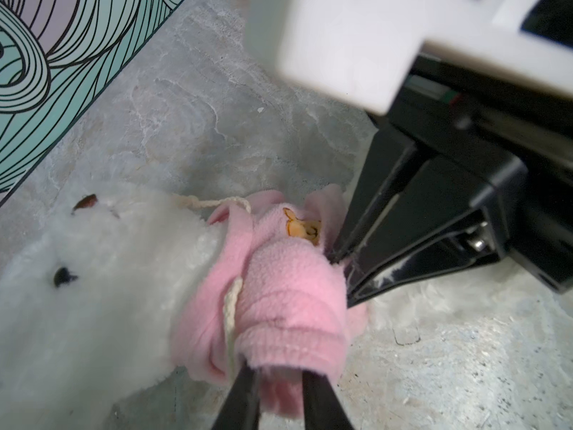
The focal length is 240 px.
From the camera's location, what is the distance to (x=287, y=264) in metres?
0.099

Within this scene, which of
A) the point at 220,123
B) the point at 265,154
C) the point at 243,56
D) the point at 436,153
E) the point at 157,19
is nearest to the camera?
the point at 436,153

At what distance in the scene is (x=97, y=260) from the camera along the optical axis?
0.370ft

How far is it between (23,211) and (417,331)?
447mm

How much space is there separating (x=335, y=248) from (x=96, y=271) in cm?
11.4

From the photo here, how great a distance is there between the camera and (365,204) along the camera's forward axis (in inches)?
4.11

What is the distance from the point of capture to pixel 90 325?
106mm

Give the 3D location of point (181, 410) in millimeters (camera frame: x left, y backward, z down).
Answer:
(84, -187, 146)

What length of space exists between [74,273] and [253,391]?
10.2cm

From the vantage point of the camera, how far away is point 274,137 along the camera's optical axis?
28.6 centimetres

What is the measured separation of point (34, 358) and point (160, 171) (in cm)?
22.0

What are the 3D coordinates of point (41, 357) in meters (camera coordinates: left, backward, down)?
(0.105, -0.099, 0.057)

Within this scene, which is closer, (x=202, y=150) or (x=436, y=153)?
(x=436, y=153)

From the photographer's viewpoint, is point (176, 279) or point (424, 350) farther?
point (424, 350)

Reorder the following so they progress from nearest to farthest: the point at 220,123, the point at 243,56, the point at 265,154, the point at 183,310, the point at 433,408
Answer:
the point at 183,310
the point at 433,408
the point at 265,154
the point at 220,123
the point at 243,56

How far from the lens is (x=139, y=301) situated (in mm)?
112

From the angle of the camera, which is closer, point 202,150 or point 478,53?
point 478,53

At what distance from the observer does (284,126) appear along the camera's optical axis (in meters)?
0.290

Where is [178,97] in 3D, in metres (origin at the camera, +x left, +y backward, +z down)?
(0.150, -0.334, -0.152)

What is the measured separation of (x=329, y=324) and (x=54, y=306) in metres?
0.123

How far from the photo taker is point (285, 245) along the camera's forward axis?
10.8cm

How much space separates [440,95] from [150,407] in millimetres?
271

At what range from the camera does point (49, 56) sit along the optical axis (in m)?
0.332
